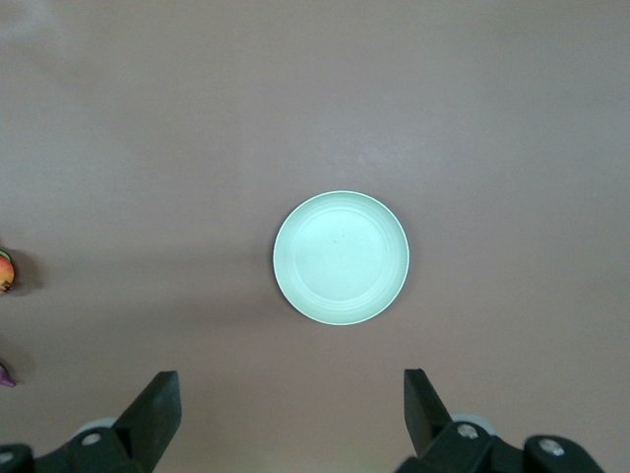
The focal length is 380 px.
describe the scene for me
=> A pale mint green plate sits on a plain greyish-beige surface, with two black gripper fingers reaching in from the bottom. At the left edge, an orange-red item and a purple item are partly cut off by the frame.
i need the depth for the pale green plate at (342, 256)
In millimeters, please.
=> 644 mm
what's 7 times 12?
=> 84
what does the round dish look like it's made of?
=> It looks like plastic.
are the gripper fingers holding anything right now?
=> No, the fingers are apart with nothing between them.
